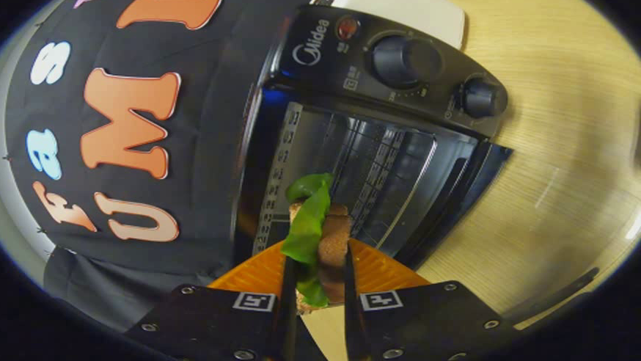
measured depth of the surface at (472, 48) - 176 millimeters
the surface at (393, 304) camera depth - 72 millimeters
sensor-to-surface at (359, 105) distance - 122 millimeters
